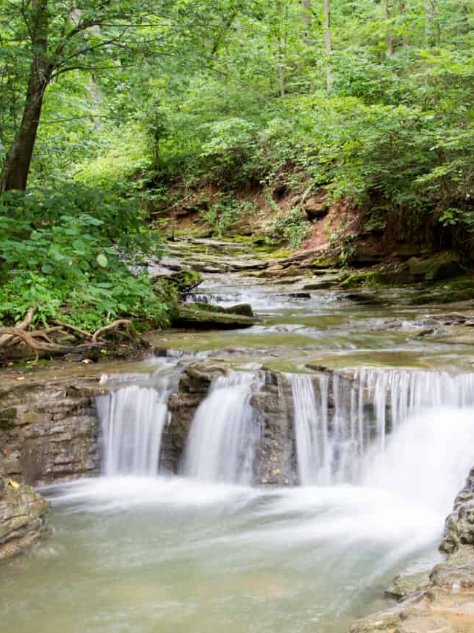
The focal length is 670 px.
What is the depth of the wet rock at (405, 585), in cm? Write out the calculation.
Opposite edges: (386, 595), (429, 573)
Real span ≈ 33.8 cm
Span in the image = √((429 - 386)² + (595 - 573)²) = 48 px
Distance = focal length · real span / span in the image = 670 · 33.8 / 48 = 471.8 cm
